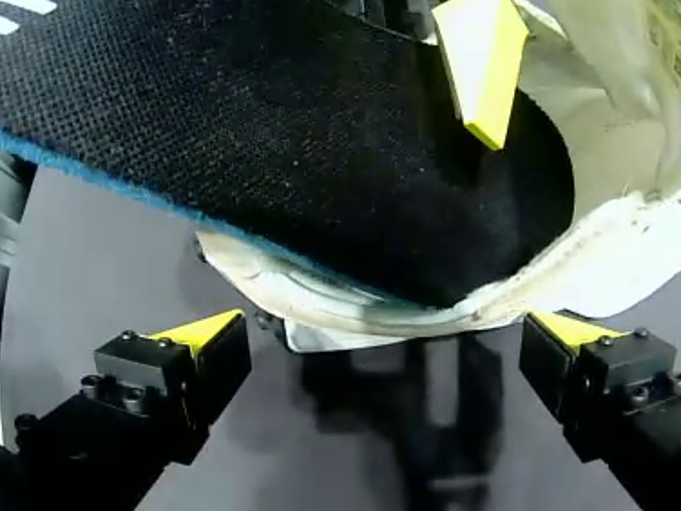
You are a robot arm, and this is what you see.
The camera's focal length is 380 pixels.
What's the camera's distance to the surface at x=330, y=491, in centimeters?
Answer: roughly 17.0 cm
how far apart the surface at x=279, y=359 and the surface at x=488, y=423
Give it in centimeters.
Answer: roughly 10.7 cm
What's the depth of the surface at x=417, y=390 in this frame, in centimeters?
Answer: roughly 17.7 cm
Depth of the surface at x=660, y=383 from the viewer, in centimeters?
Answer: roughly 5.6 cm
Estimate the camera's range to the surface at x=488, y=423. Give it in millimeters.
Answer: roughly 167 mm
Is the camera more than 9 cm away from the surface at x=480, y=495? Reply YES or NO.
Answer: YES
